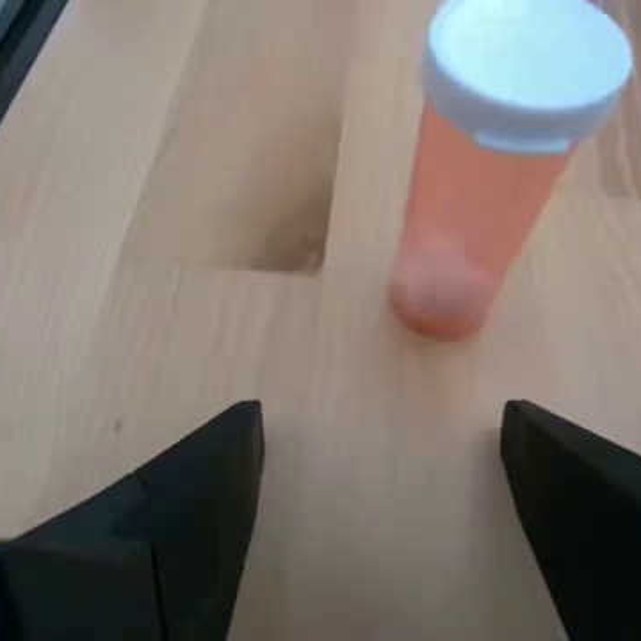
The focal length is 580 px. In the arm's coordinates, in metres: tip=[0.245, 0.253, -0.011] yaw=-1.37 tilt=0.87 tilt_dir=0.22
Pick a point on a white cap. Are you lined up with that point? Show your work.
White cap: pixel (526, 56)
Going straight down, the gripper lands at: (380, 425)
Gap right in the image: about 0.016 m
Gap up in the image: about 0.029 m
Image right, in the arm's axes = (cos(yaw), sin(yaw)) = (cos(-1.37), sin(-1.37)) = (0.199, -0.980)
Image up, in the arm's axes = (-sin(yaw), cos(yaw)) = (0.980, 0.199)
Move = gap right * image right + gap up * image up = 0.016 * (0.199, -0.980) + 0.029 * (0.980, 0.199) = (0.032, -0.010) m
New position = tip + move = (0.245, 0.253) + (0.032, -0.010) = (0.277, 0.243) m
Distance to move = sqrt(0.032^2 + (-0.010)^2) = 0.034 m
Lined up (within 0.02 m)? 0.034 >= 0.02, so no
